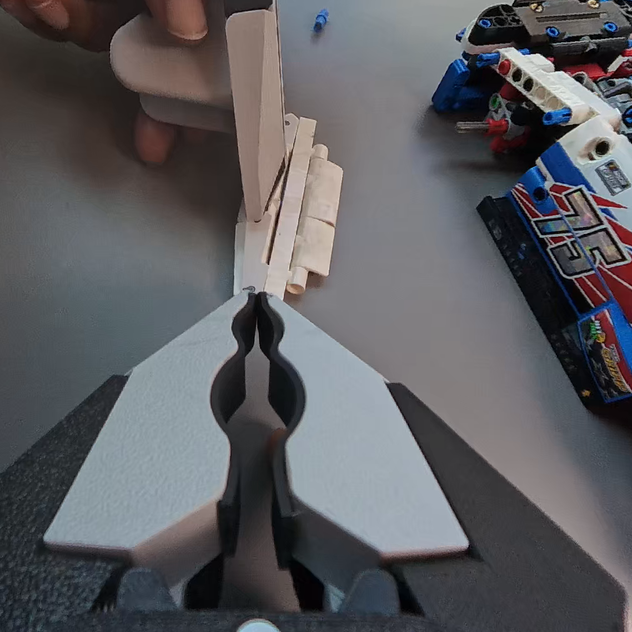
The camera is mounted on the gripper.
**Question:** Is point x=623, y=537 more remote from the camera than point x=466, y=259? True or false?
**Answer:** False

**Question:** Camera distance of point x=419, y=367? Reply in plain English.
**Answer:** The camera is 177 millimeters from point x=419, y=367.

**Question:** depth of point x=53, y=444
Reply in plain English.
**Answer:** 73 millimeters, roughly.

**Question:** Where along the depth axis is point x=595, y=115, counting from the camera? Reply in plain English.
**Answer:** Maybe 183 millimeters.

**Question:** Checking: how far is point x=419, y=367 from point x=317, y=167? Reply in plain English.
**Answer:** Estimated: 95 millimeters.

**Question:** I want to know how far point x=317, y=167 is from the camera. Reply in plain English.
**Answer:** I'd say 198 millimeters.

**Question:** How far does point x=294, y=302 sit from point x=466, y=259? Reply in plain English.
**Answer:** Close to 80 millimeters.

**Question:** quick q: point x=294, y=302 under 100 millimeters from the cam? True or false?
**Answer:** False

